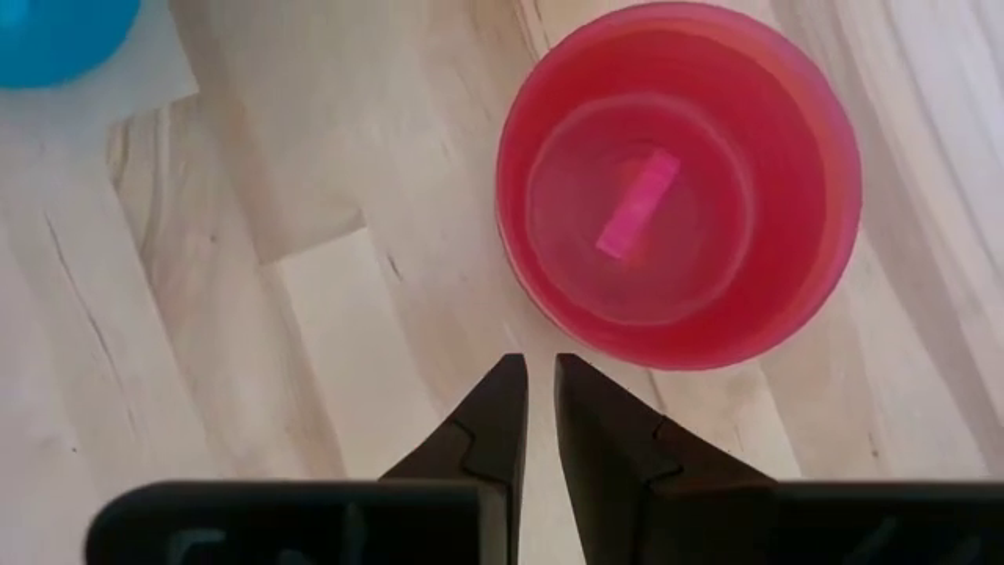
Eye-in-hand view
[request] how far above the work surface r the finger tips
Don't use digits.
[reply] eleven centimetres
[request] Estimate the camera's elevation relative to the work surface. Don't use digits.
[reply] twenty-one centimetres
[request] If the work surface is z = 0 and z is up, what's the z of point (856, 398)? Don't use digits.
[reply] zero centimetres
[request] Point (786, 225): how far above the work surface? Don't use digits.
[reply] three centimetres
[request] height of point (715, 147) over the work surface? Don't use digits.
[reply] two centimetres
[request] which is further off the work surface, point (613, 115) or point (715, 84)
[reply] point (715, 84)
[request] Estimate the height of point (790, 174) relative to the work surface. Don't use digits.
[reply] four centimetres
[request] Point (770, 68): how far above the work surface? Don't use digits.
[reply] five centimetres
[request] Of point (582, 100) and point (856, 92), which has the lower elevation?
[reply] point (856, 92)
